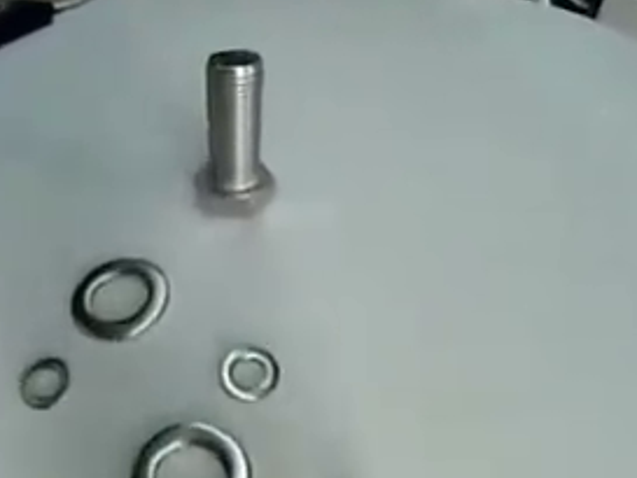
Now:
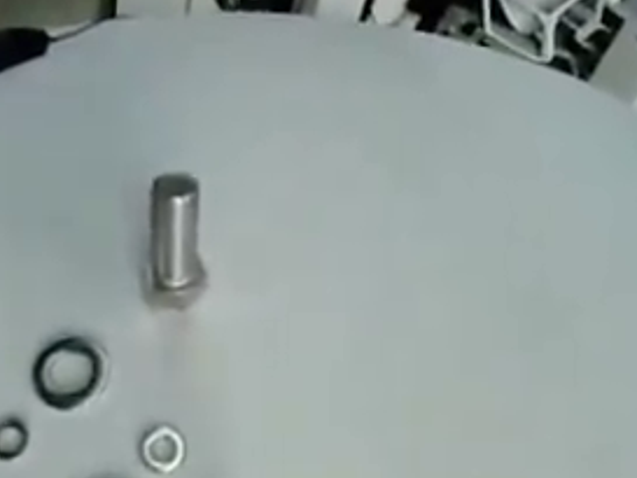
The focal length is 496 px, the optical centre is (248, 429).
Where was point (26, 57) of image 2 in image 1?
[34, 28]
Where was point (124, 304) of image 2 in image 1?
[178, 216]
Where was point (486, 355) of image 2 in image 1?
[584, 260]
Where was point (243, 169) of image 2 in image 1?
[288, 89]
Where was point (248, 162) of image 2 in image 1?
[292, 83]
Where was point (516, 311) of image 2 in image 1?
[600, 218]
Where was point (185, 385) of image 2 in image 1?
[265, 298]
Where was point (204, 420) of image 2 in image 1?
[293, 337]
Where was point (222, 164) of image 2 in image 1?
[265, 86]
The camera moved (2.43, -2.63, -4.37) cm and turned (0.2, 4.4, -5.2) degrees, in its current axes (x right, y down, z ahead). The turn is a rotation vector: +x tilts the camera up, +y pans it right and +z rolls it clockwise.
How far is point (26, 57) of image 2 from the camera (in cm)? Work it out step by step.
Match in image 1: (34, 28)
Lens distortion: too large to triangulate
Estimated depth ≈ 30.6 cm
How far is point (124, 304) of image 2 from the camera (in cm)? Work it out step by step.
Match in image 1: (178, 216)
Lens distortion: too large to triangulate
Estimated depth ≈ 22.6 cm
